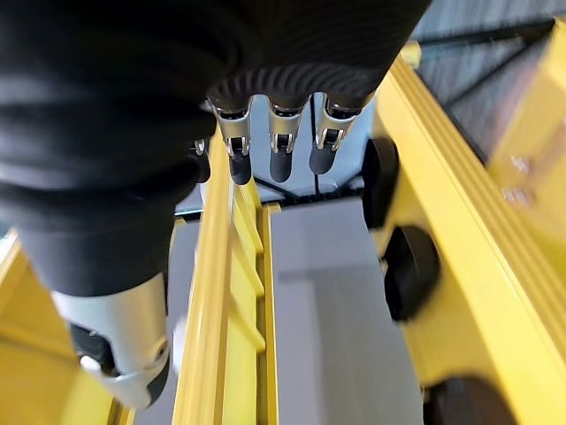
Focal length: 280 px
**what depth is the point at (x=154, y=349) at
(A) 8.3 centimeters
(B) 15.6 centimeters**
A

**what depth is the point at (x=107, y=322) at
(A) 13.5 centimeters
(B) 3.4 centimeters
(C) 6.8 centimeters**
C

**what depth is the point at (x=125, y=369) at
(A) 8.0 centimeters
(B) 3.9 centimeters
(C) 1.9 centimeters**
A

**what depth is the point at (x=94, y=370) at
(A) 14.7 centimeters
(B) 7.8 centimeters
(C) 4.2 centimeters**
B

**what depth is the point at (x=14, y=77) at
(A) 4.1 centimeters
(B) 2.9 centimeters**
A

**what depth is the point at (x=530, y=345) at
(A) 16.6 centimeters
(B) 28.8 centimeters**
A

**Not the pixel distance, the real one: how far is the point at (x=154, y=349) from the point at (x=94, y=370)?**
1.6 centimeters

**Please report the distance between the lens and the point at (x=221, y=114).
(A) 8.6 centimeters
(B) 12.6 centimeters
(C) 27.3 centimeters
(D) 18.6 centimeters**
B

